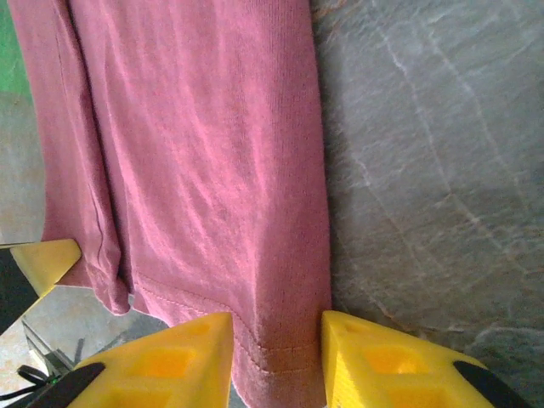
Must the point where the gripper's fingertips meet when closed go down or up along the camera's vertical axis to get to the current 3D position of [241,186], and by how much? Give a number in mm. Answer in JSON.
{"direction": "up", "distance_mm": 40}

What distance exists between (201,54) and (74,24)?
0.113m

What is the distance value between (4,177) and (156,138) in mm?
419

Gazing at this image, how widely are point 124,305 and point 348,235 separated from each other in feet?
0.484

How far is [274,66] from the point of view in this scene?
0.269 ft

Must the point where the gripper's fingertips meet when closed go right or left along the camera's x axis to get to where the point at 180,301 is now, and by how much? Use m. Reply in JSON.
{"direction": "left", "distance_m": 0.040}

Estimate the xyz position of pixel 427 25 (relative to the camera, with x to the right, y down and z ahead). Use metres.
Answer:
(0.029, -0.034, 0.064)

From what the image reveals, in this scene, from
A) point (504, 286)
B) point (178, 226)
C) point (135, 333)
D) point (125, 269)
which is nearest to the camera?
point (504, 286)

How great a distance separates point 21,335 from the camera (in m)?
0.578

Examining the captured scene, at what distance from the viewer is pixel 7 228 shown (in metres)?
0.505

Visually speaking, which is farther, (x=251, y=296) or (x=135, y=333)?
(x=135, y=333)

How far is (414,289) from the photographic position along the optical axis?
0.077 meters

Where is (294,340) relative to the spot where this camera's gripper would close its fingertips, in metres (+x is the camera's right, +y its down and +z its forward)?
(0.005, 0.003, -0.003)

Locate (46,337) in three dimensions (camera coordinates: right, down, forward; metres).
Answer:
(-0.326, 0.195, 0.469)

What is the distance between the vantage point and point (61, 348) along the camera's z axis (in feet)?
1.330

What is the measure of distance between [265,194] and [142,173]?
0.241ft

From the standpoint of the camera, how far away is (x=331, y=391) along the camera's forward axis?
0.258 ft

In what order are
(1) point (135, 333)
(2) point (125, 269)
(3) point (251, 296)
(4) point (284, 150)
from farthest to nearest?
(1) point (135, 333)
(2) point (125, 269)
(3) point (251, 296)
(4) point (284, 150)

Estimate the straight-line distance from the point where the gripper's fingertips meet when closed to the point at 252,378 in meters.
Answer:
0.021

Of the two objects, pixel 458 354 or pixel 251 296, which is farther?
pixel 251 296

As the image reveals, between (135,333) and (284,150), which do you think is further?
(135,333)

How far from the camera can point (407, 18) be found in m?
0.066

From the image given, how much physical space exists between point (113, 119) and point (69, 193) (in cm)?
10.1

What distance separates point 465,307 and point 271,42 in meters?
0.075

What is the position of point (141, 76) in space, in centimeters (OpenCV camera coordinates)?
(-5.2, -4.9, 12.9)

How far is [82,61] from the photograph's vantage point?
16.8cm

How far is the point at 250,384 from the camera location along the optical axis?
10.2cm
